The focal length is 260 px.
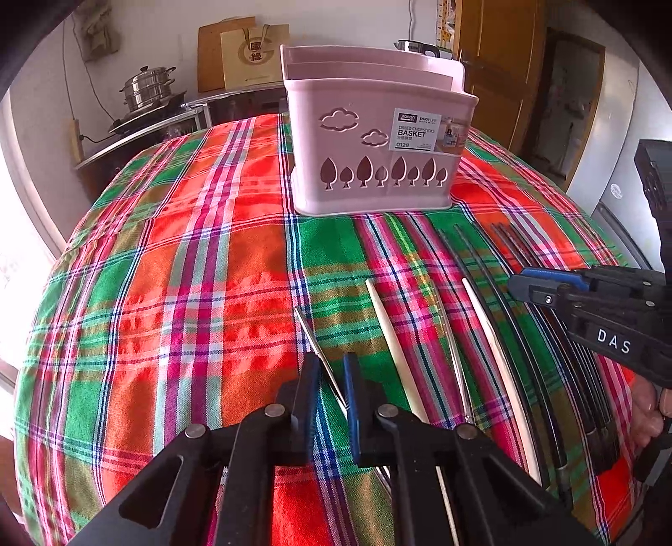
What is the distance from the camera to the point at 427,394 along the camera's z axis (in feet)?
0.384

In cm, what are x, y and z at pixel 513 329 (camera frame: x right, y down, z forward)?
(11.7, 2.3, 13.6)

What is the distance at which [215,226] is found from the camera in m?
0.191

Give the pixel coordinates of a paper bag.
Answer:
(255, 54)

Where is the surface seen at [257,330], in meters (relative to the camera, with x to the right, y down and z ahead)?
(-0.042, 0.020, 0.138)

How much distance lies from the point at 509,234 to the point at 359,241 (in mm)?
144

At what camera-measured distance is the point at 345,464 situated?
0.098 metres

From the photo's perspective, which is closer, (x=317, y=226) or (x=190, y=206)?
(x=317, y=226)

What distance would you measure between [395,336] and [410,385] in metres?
0.028

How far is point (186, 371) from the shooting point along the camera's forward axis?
0.121m

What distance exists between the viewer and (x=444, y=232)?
19.2 centimetres

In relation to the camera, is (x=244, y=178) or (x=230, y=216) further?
(x=244, y=178)

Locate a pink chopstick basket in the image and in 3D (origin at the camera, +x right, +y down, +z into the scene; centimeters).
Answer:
[370, 138], at (2.6, -11.0, 15.8)

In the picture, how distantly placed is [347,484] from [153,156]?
0.540 metres

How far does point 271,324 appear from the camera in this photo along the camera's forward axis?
5.54 inches

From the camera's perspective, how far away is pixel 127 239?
0.618 feet

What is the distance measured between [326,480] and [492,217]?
25.1 centimetres

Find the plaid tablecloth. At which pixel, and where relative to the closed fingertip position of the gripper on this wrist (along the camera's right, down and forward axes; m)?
(189,273), offset (-0.101, -0.049, 0.031)

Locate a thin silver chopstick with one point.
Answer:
[313, 337]

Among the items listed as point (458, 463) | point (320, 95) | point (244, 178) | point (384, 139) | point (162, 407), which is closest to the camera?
point (458, 463)

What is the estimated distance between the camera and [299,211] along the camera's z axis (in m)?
0.202
